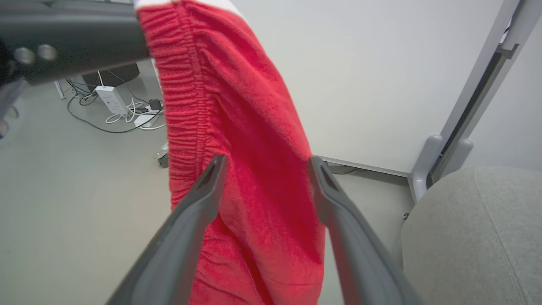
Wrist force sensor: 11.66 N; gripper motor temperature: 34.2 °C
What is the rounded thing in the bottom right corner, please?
A light grey upholstered surface
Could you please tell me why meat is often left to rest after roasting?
Resting lets the juices settle back through the meat, so less is lost when it is carved.
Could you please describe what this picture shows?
A red, fuzzy piece of fabric with a gathered band hangs in front of a gripper, with a pale floor, some cables, a white panel and a light grey upholstered surface behind it.
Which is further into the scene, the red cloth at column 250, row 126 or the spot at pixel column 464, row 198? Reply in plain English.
The spot at pixel column 464, row 198 lies farther out.
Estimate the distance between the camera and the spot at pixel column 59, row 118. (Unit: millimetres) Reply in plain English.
I'd say 1268 mm.
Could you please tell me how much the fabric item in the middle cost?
Sorry, I can't tell its price from the photo.
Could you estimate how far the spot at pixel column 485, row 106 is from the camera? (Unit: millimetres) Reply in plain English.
502 mm from the camera.
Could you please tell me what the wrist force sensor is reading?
The wrist force sensor is reading 11.66 N.
